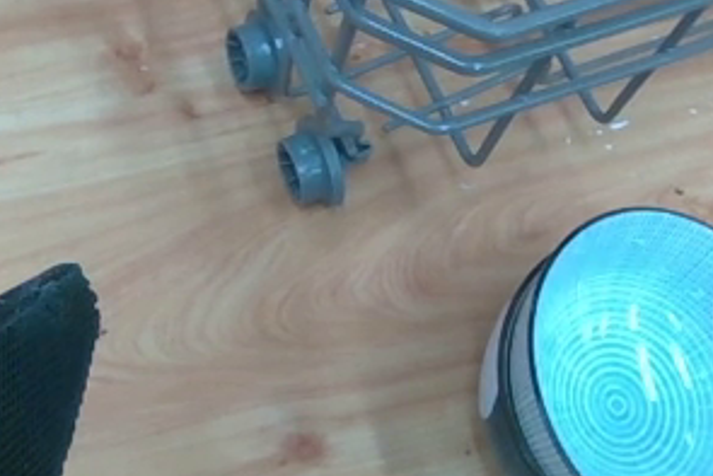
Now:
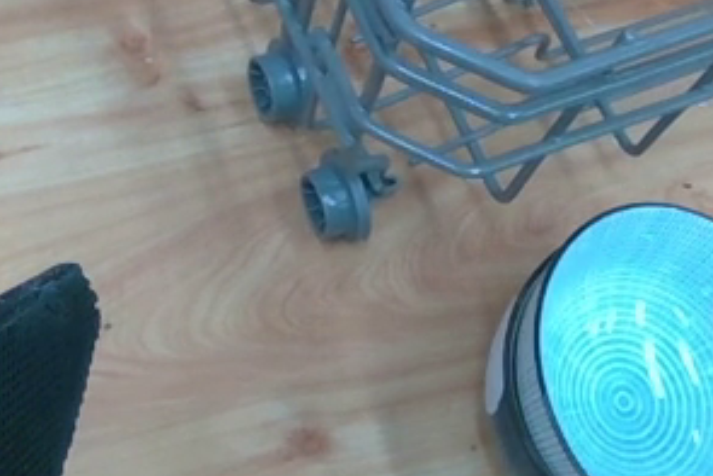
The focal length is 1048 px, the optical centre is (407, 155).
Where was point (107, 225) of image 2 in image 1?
[102, 232]
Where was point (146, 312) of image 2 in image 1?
[141, 319]
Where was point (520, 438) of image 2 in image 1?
[515, 441]
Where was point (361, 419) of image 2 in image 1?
[355, 424]
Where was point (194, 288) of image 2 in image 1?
[189, 294]
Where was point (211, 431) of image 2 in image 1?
[206, 436]
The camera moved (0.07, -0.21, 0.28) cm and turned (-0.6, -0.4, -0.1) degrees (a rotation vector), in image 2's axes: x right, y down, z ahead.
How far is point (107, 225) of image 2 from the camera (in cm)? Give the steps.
Match in image 1: (102, 232)
Lens distortion: small
With the camera's turn undone = (102, 232) rotated by (0.6, 0.4, 0.1) degrees = (110, 220)
Parallax in y = 220 − 225 = -5 px, too small to triangulate
Depth ≈ 39.1 cm
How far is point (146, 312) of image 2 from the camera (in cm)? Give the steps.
Match in image 1: (141, 319)
Lens distortion: small
With the camera's turn undone = (141, 319) rotated by (0.6, 0.4, 0.1) degrees = (149, 307)
Parallax in y = 307 − 312 = -5 px, too small to triangulate
Depth ≈ 37.9 cm
